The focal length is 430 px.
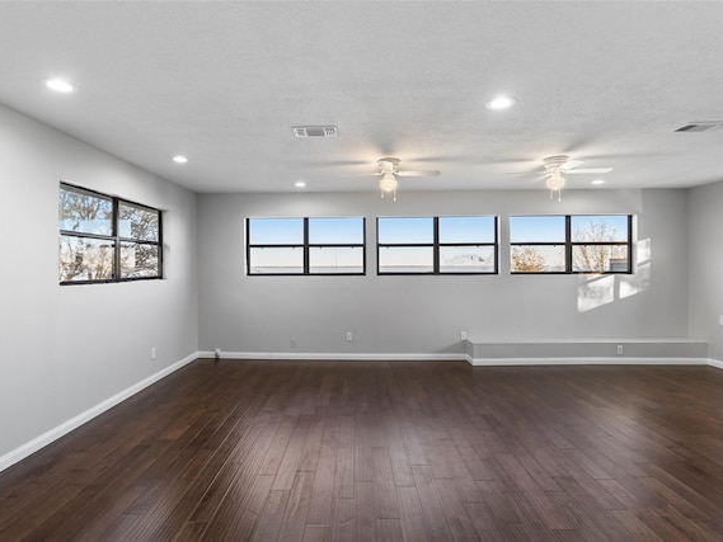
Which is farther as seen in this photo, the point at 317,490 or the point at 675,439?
the point at 675,439

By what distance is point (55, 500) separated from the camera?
2.48 meters

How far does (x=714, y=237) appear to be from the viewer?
19.5ft

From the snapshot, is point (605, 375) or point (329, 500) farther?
point (605, 375)

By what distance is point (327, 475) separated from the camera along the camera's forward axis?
9.21 feet

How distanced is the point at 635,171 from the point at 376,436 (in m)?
4.40

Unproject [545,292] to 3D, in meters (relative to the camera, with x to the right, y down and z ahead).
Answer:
(2.74, 0.32, 6.42)

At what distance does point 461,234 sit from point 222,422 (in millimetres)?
4358

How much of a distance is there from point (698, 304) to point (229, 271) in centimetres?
689

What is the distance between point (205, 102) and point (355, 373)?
3.80 m

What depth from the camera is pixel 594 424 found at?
377 centimetres

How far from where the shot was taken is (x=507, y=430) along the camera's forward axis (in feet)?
11.9

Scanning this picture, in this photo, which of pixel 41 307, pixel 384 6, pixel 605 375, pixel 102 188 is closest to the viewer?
pixel 384 6

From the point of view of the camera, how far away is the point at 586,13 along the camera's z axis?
6.27 ft

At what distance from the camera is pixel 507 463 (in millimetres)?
2998

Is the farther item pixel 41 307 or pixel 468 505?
pixel 41 307

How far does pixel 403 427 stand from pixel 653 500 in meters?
1.77

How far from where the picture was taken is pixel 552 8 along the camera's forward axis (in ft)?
6.15

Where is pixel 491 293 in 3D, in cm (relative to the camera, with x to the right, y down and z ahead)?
(194, 34, 642)

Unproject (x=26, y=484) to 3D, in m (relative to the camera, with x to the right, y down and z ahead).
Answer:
(-2.15, 1.37, 2.67)

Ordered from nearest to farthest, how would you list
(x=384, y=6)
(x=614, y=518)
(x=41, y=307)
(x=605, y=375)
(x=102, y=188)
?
(x=384, y=6), (x=614, y=518), (x=41, y=307), (x=102, y=188), (x=605, y=375)

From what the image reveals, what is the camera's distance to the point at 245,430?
3.58 m

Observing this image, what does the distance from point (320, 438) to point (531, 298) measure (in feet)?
13.9
